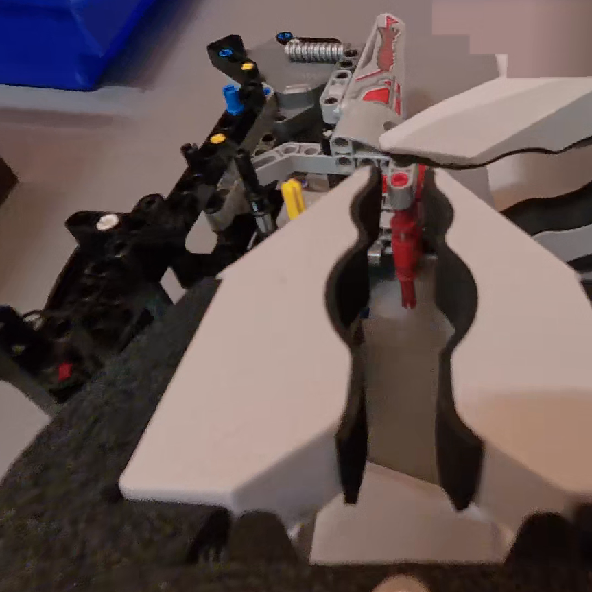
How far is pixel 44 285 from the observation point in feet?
0.769

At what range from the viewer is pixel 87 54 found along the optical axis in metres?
0.279

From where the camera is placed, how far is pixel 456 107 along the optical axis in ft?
0.458

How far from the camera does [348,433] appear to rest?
0.241 feet

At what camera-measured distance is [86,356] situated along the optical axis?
0.134m

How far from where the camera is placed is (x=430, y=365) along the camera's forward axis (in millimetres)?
190

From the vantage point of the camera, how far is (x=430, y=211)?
12.0cm
